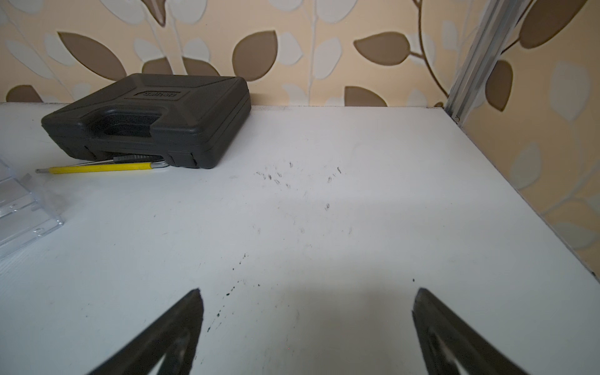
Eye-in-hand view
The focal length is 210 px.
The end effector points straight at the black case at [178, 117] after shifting 7 inches to the left and 1 inch up.
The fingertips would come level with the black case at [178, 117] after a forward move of 9 inches.
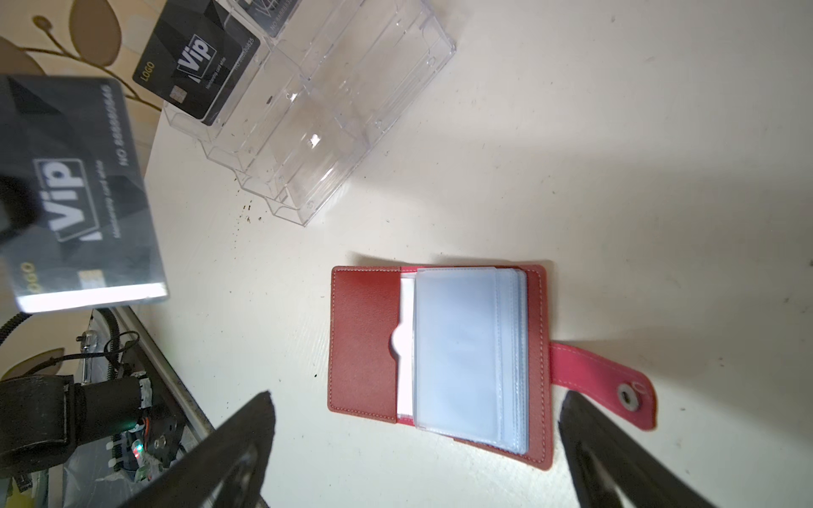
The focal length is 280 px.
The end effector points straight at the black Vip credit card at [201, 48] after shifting 7 inches to the left and 5 inches up.
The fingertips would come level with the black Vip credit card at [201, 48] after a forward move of 8 inches.
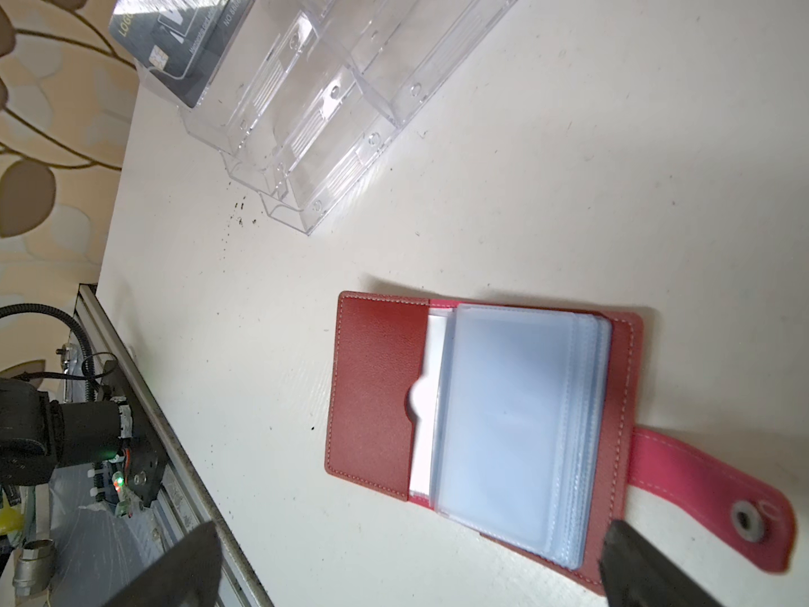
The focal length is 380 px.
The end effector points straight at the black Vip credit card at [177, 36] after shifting 5 inches to the left and 5 inches up.
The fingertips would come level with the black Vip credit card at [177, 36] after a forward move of 8 inches.
